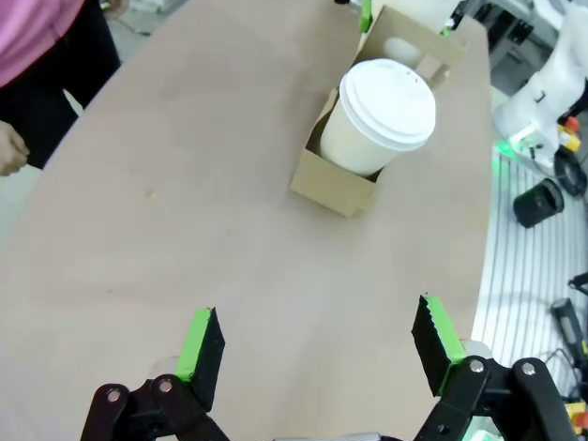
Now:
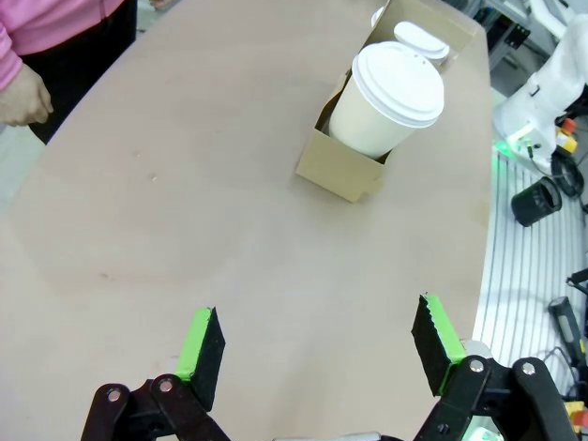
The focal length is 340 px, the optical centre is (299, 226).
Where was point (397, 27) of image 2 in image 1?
[386, 43]
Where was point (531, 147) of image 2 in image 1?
[533, 148]
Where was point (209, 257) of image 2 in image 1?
[209, 274]
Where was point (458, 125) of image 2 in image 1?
[456, 131]
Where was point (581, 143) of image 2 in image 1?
[585, 141]
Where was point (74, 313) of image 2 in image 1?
[82, 330]
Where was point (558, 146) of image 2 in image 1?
[561, 146]
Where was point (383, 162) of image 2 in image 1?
[374, 181]
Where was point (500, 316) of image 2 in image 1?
[501, 319]
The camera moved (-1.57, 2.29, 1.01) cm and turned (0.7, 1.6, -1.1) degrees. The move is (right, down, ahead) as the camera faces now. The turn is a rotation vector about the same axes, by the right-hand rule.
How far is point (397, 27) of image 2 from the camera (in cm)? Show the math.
In image 1: (386, 43)
Lens distortion: too large to triangulate
Depth ≈ 27.1 cm
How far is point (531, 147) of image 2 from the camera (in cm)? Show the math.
In image 1: (533, 148)
Lens distortion: too large to triangulate
Depth ≈ 71.4 cm
